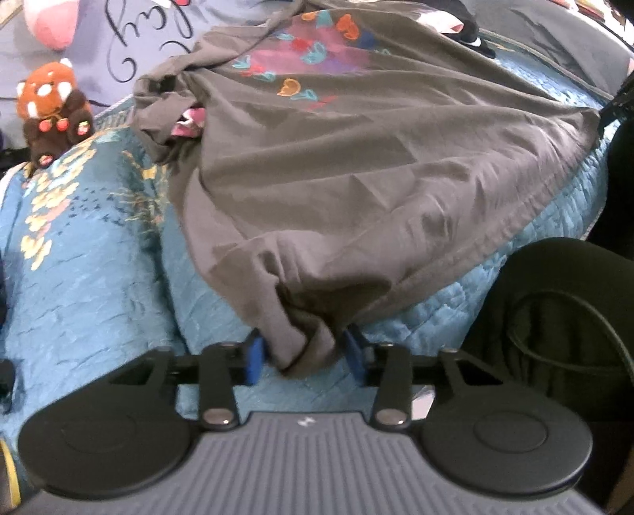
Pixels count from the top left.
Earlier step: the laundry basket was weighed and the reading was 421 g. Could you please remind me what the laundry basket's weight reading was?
421 g
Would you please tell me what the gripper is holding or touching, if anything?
The gripper's jaws are around the near end of the grey cloth, though it isn't clear whether they are gripping it firmly.
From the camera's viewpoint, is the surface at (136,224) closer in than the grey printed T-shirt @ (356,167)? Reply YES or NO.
NO
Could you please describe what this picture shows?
A gripper is at the edge of a grey garment with a colourful print, spread over blue quilted bedding, with a red panda plush toy off to the left.
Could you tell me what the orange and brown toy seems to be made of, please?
It seems to be made of soft, plush fabric.
